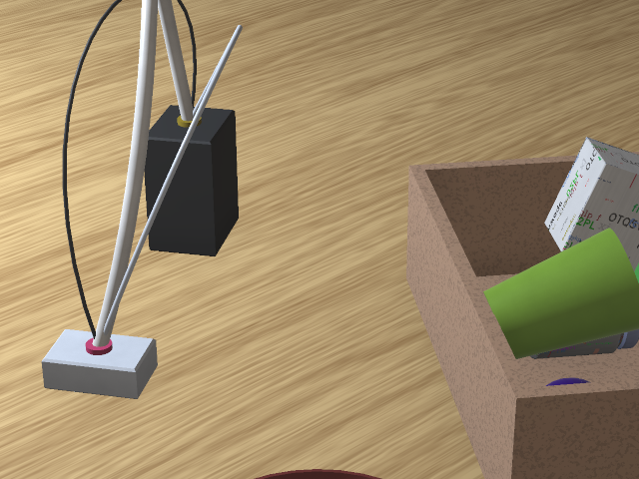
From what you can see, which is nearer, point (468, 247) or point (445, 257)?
point (445, 257)

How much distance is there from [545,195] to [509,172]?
0.045 metres

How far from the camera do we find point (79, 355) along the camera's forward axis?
1246 mm

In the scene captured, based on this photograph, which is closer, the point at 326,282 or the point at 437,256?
the point at 437,256

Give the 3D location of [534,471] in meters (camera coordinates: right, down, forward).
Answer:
(0.154, 0.166, 1.052)

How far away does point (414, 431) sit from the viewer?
3.923ft

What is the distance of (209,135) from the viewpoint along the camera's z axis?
1428mm

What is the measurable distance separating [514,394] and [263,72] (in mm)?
990

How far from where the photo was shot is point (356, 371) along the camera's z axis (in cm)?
127.7

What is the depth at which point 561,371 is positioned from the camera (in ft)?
4.167

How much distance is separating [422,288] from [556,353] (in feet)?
0.479

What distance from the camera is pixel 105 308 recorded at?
124.0cm

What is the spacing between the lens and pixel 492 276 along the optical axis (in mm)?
1424

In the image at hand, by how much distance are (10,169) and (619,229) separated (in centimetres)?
73.7

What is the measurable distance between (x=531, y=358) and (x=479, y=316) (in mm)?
185

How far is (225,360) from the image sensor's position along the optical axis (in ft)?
4.248

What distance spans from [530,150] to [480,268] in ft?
1.065

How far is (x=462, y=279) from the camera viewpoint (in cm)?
117.4

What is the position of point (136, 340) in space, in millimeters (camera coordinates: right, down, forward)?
(-158, 87, 1267)

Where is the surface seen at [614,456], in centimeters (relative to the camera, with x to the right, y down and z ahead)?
(21.2, 15.6, 105.5)
